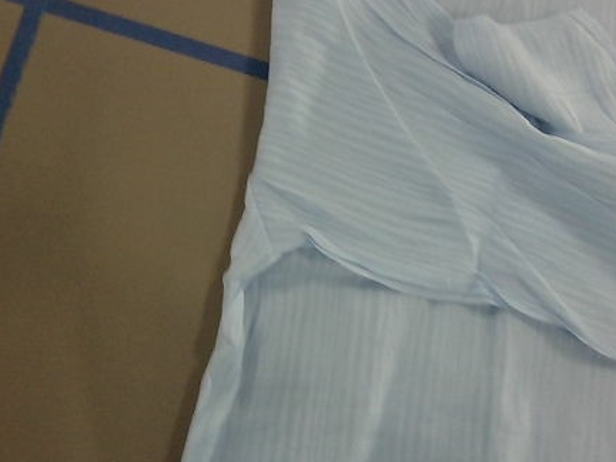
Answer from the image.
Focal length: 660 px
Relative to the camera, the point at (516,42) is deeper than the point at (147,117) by 0.055 meters.
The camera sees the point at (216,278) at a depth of 0.315 meters.
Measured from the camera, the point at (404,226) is 0.336 meters away.
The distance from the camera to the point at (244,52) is 0.343 meters.
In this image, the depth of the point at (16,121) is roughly 0.305 meters.
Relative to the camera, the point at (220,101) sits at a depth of 0.334 meters.
